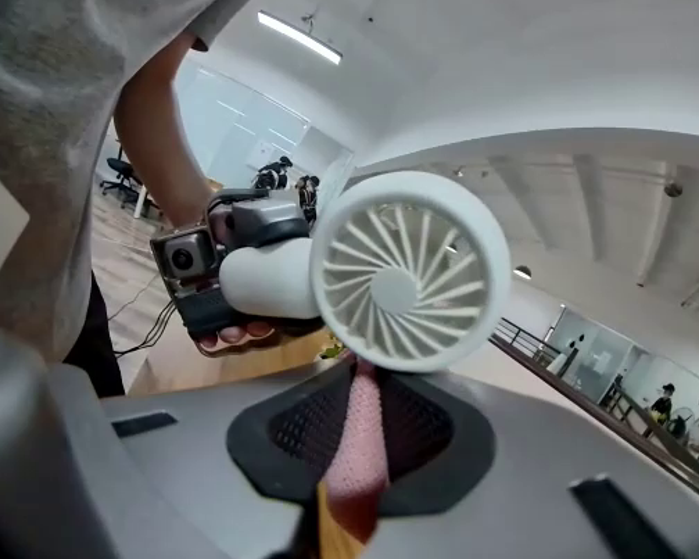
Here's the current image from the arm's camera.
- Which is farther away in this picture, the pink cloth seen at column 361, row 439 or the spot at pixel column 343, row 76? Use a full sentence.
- Between the pink cloth seen at column 361, row 439 and the spot at pixel column 343, row 76, the greater distance from the camera belongs to the spot at pixel column 343, row 76.
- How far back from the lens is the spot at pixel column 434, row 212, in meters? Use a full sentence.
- The camera sees the spot at pixel column 434, row 212 at a depth of 0.076 meters.
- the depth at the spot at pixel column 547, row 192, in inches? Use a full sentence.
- From where the picture was taken, the spot at pixel column 547, row 192 is about 105.8 inches away.
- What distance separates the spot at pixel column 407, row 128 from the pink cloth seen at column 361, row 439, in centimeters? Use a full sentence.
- The direct distance between the spot at pixel column 407, row 128 and the pink cloth seen at column 361, row 439 works out to 320.2 centimeters.
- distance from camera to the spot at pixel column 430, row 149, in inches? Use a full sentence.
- The estimated depth of the spot at pixel column 430, row 149 from the camera is 66.7 inches.
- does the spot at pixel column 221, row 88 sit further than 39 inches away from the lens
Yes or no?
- yes
